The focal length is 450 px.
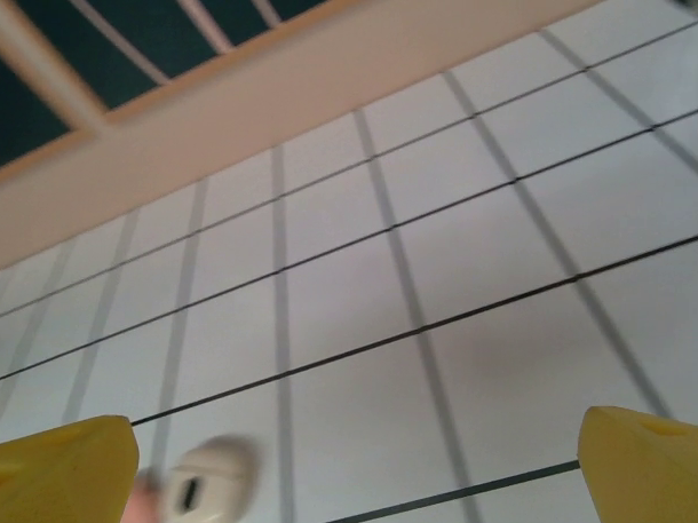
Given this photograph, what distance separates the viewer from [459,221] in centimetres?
34.0

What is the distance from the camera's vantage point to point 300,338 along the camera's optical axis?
0.328m

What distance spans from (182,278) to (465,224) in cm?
26.5

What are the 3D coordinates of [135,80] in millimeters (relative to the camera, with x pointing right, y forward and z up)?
(-215, 452, 182)

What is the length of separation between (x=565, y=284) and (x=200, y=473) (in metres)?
0.246

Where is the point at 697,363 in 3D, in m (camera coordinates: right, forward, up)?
(0.171, 0.221, -0.050)

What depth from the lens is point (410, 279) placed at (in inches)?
12.72

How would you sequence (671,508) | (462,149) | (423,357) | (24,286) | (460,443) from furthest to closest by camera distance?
(24,286), (462,149), (423,357), (460,443), (671,508)

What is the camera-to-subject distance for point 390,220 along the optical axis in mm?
369

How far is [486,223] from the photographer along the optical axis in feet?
1.079

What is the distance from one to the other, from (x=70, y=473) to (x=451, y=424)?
0.690ft

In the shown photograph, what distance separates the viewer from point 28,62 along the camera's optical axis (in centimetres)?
42.9

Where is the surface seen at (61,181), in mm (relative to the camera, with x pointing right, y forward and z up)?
(-335, 520, 93)

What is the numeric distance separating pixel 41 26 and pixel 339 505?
18.59 inches

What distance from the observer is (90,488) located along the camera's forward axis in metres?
0.078

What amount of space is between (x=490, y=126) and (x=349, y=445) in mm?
290

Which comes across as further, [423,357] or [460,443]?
[423,357]

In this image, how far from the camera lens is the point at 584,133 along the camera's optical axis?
34.8 cm

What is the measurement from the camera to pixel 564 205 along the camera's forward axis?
313mm

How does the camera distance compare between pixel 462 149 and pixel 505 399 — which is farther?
pixel 462 149

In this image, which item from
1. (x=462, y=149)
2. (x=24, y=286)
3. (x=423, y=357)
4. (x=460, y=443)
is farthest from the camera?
(x=24, y=286)

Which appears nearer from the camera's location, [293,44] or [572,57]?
[572,57]

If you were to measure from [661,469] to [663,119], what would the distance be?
341 mm
